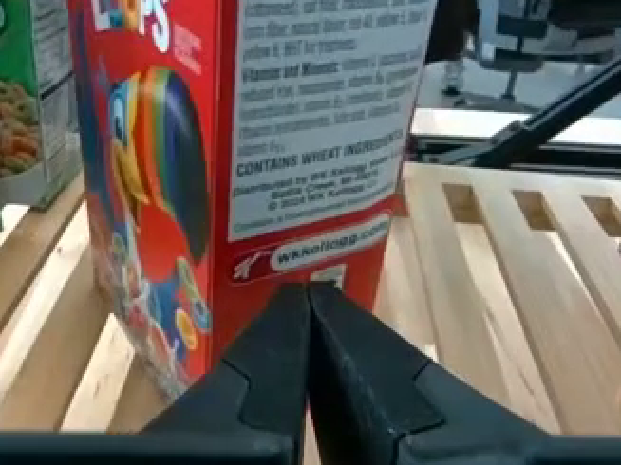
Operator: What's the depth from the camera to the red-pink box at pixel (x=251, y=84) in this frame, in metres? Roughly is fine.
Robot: 0.09 metres
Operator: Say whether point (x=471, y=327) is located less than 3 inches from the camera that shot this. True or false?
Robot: false
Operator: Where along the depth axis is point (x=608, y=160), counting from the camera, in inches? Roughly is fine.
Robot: 24 inches
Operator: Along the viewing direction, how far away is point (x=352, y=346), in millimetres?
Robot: 80 millimetres
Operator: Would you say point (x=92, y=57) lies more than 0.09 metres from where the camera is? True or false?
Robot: true
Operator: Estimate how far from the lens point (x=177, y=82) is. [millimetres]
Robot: 97 millimetres
